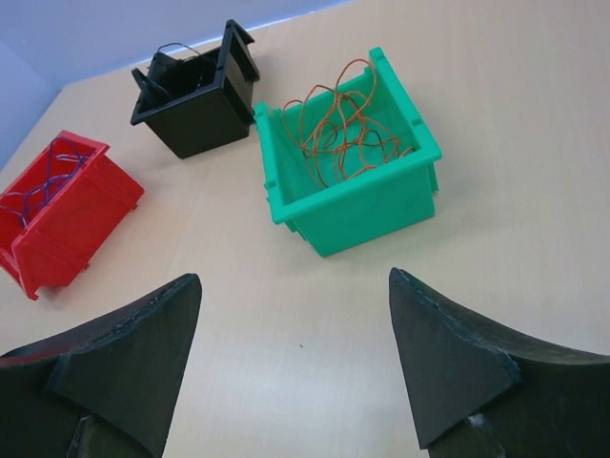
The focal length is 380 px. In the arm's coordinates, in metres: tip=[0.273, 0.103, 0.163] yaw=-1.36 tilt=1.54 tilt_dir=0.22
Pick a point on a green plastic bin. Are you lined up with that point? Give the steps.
Green plastic bin: at (356, 210)
Spot straight below the gripper: (381, 381)
Gap right in the image: about 0.010 m, ignoring height (the point only appears left of the landing spot because of the viewpoint)
Gap up in the image: about 0.103 m
Image right, in the arm's axes = (cos(yaw), sin(yaw)) = (cos(-1.36), sin(-1.36)) = (0.209, -0.978)
Image up, in the arm's axes = (-sin(yaw), cos(yaw)) = (0.978, 0.209)
Move = gap right * image right + gap up * image up = 0.010 * (0.209, -0.978) + 0.103 * (0.978, 0.209) = (0.103, 0.012) m
Target = tip + move = (0.273, 0.103) + (0.103, 0.012) = (0.376, 0.115) m
Distance to move = sqrt(0.103^2 + 0.012^2) = 0.104 m
Lined up (within 0.02 m)? 0.104 >= 0.02, so no
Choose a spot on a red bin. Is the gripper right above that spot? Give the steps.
Red bin: at (62, 207)
Spot straight below the gripper: (381, 381)
Gap right in the image: about -0.303 m
Gap up in the image: about 0.193 m
Image right, in the arm's axes = (cos(yaw), sin(yaw)) = (cos(-1.36), sin(-1.36)) = (0.209, -0.978)
Image up, in the arm's axes = (-sin(yaw), cos(yaw)) = (0.978, 0.209)
Move = gap right * image right + gap up * image up = -0.303 * (0.209, -0.978) + 0.193 * (0.978, 0.209) = (0.125, 0.337) m
Target = tip + move = (0.273, 0.103) + (0.125, 0.337) = (0.398, 0.440) m
Distance to move = sqrt(0.125^2 + 0.337^2) = 0.359 m
Lined up (within 0.02 m)? 0.359 >= 0.02, so no
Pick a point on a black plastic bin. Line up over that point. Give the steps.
Black plastic bin: at (193, 102)
Spot straight below the gripper: (381, 381)
Gap right in the image: about -0.142 m
Gap up in the image: about 0.275 m
Image right, in the arm's axes = (cos(yaw), sin(yaw)) = (cos(-1.36), sin(-1.36)) = (0.209, -0.978)
Image up, in the arm's axes = (-sin(yaw), cos(yaw)) = (0.978, 0.209)
Move = gap right * image right + gap up * image up = -0.142 * (0.209, -0.978) + 0.275 * (0.978, 0.209) = (0.239, 0.196) m
Target = tip + move = (0.273, 0.103) + (0.239, 0.196) = (0.512, 0.299) m
Distance to move = sqrt(0.239^2 + 0.196^2) = 0.309 m
Lined up before moving (within 0.02 m)? 0.309 >= 0.02, so no
